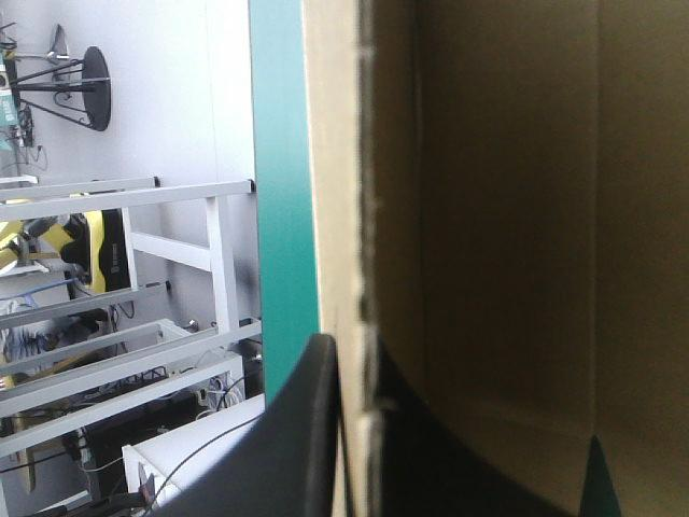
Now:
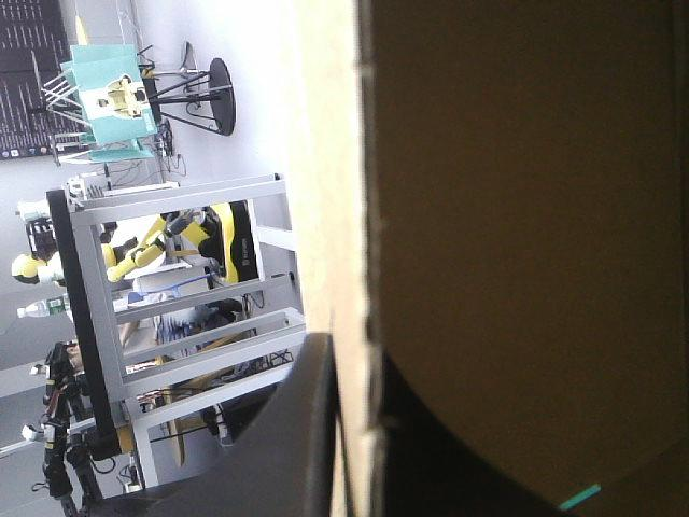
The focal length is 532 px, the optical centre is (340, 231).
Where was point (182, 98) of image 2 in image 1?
[50, 87]
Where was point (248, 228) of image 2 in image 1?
[120, 234]
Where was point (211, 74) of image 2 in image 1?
[85, 63]
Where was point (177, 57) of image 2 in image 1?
[44, 39]
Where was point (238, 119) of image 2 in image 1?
[114, 114]
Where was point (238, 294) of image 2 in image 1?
[105, 304]
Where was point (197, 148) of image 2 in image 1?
[63, 141]
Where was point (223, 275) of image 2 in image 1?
[88, 282]
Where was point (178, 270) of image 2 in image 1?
[32, 274]
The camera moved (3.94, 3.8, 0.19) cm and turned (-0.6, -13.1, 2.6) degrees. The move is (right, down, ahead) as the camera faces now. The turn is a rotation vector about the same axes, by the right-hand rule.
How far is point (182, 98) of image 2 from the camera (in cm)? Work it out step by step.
Match in image 1: (50, 87)
Lens distortion: small
With the camera's turn undone = (50, 87) rotated by (0.6, 13.1, -2.6) degrees = (186, 104)
Disparity in y = 104 - 98 = 6 px, too small to triangulate
Depth by eye: about 380.5 cm
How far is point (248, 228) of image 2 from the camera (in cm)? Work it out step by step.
Match in image 1: (120, 234)
Lens distortion: small
With the camera's turn undone = (120, 234) rotated by (0.6, 13.1, -2.6) degrees = (252, 235)
Disparity in y = 235 - 228 = 7 px, too small to triangulate
Depth by eye: about 322.0 cm
